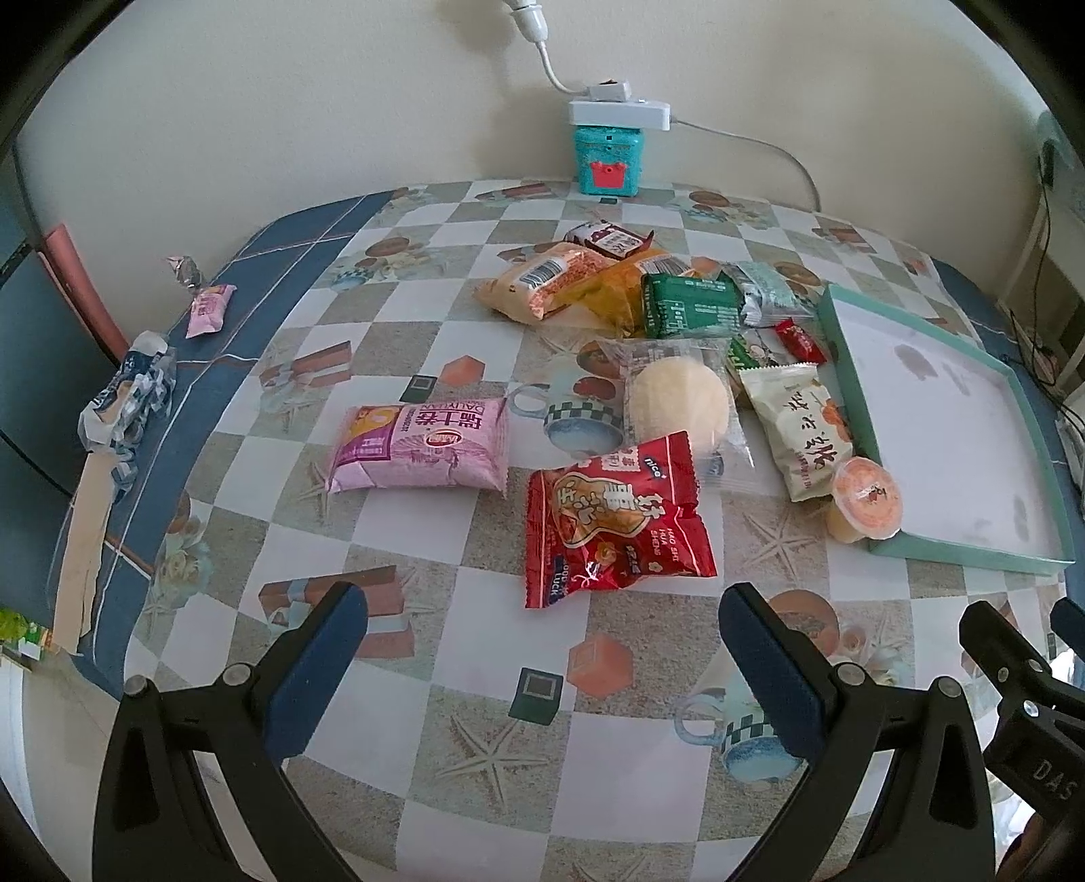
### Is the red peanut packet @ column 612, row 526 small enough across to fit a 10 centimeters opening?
yes

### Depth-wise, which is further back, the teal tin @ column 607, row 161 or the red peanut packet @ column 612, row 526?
the teal tin

